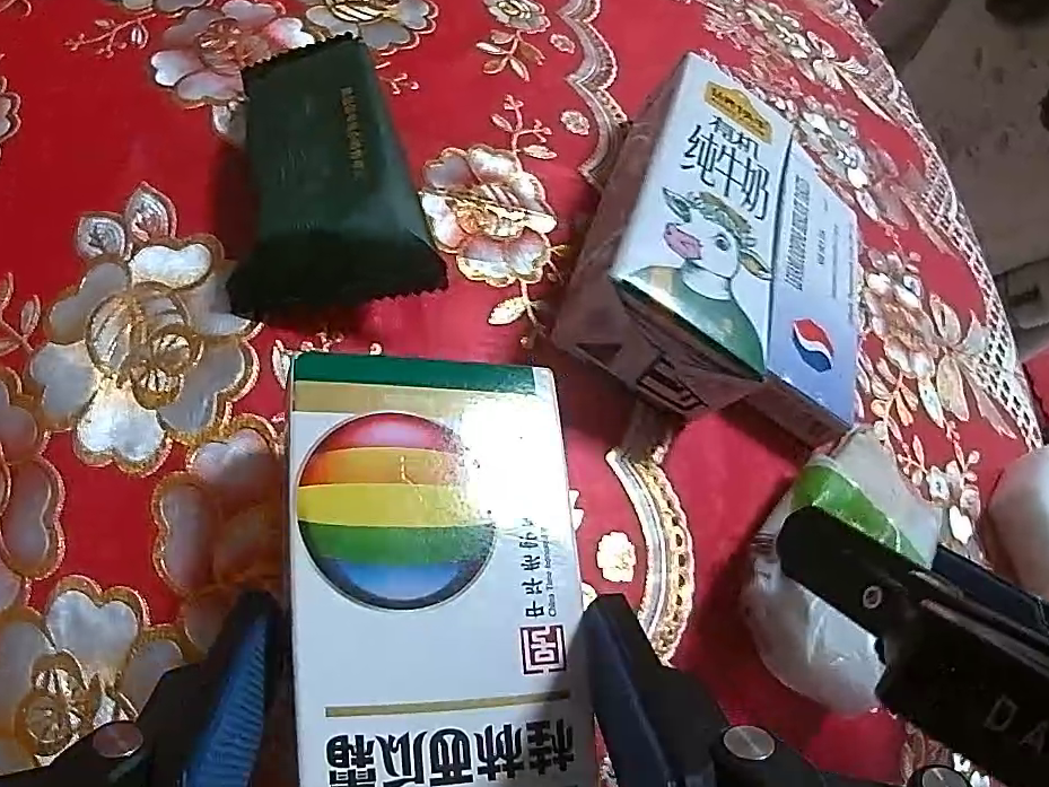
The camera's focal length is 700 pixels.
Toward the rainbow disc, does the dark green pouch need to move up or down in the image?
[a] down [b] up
[a] down
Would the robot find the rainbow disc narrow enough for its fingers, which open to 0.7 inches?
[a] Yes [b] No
[b] No
